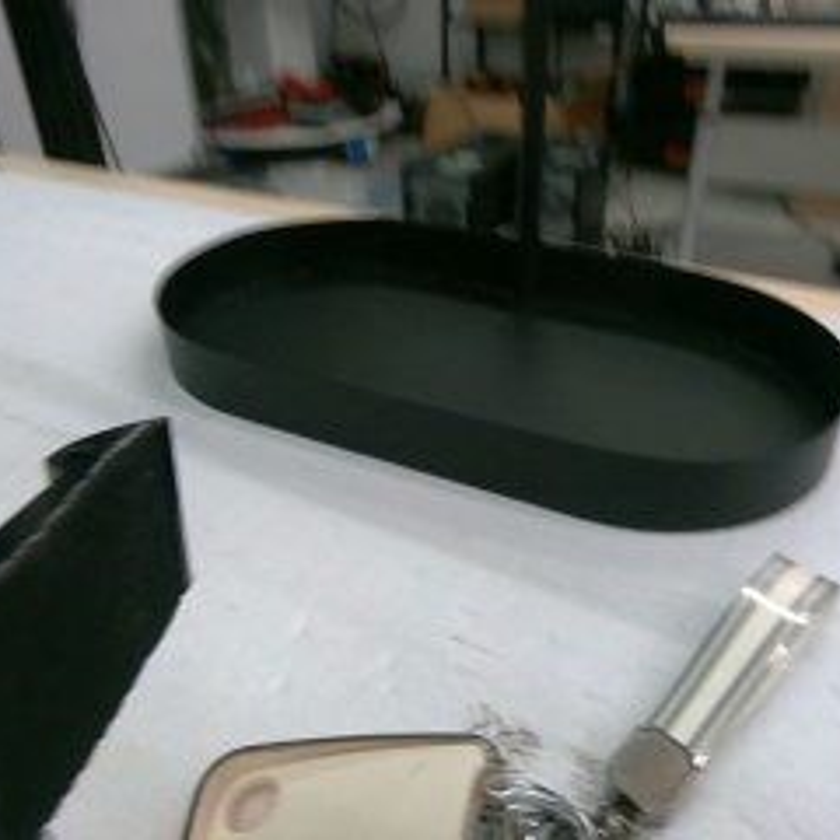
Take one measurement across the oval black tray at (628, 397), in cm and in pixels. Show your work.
Physical span ~ 28.8 cm
Edge pixels: (176, 269), (831, 448)
Span in the image = sqrt((831 - 176)**2 + (448 - 269)**2) = 679 px
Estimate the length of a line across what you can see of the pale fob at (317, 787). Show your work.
Physical span ~ 6.1 cm
Edge pixels: (201, 787), (481, 787)
Span in the image = 481 - 201 = 280 px
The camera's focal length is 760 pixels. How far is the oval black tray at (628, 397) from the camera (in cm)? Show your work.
Depth = focal length * physical span / span in the image = 760 * 28.8 / 679 = 32.2 cm
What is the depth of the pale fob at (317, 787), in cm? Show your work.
Depth = focal length * physical span / span in the image = 760 * 6.1 / 280 = 16.6 cm
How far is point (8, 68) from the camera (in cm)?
151.3
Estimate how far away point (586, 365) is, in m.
0.340
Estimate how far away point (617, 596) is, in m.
0.230
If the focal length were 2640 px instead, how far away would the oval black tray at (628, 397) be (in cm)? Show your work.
Depth = focal length * physical span / span in the image = 2640 * 28.8 / 679 = 112.0 cm
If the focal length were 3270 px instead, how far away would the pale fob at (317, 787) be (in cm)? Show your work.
Depth = focal length * physical span / span in the image = 3270 * 6.1 / 280 = 71.2 cm
